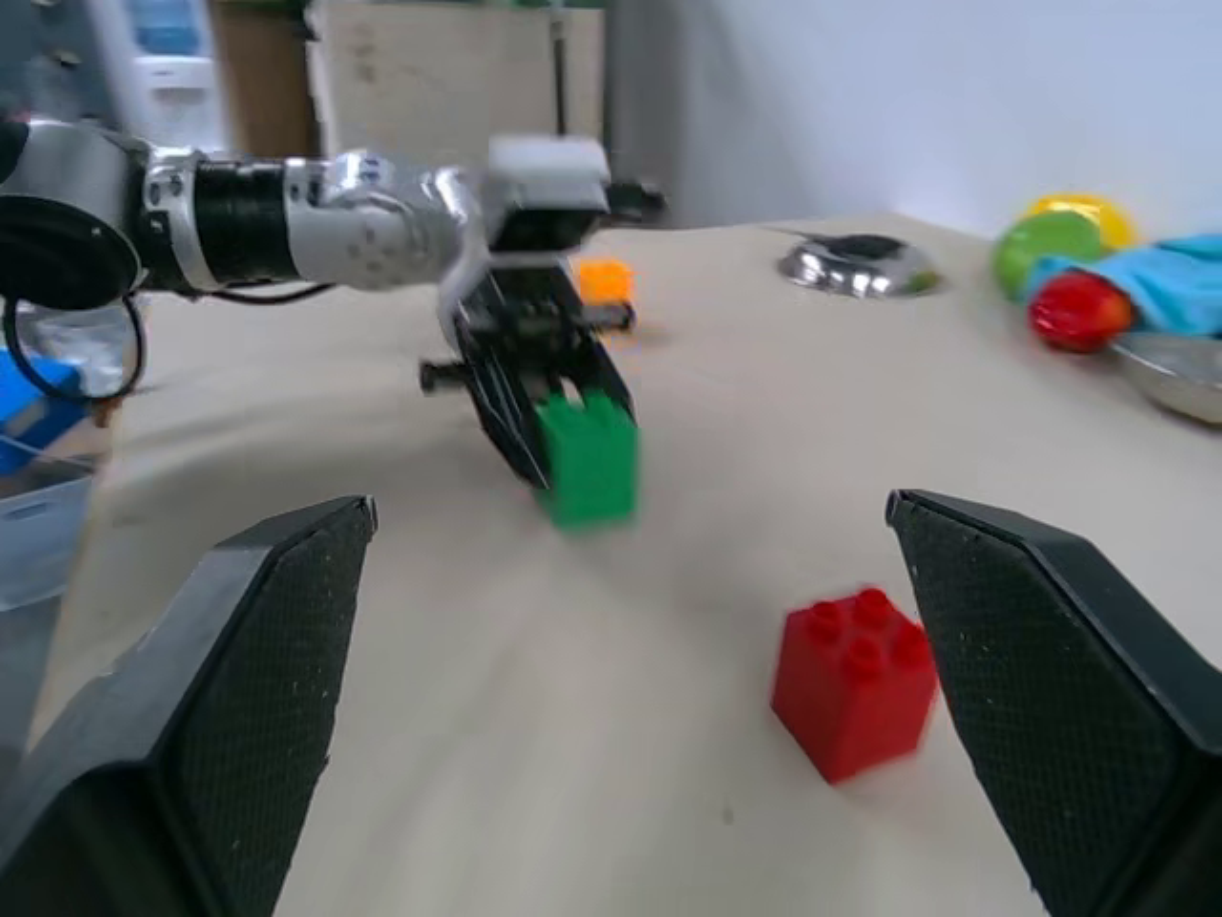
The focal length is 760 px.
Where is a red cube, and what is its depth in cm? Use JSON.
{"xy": [856, 681], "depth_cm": 19.6}
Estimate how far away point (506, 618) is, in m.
0.274
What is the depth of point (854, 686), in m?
0.195
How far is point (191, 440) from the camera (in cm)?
40.2
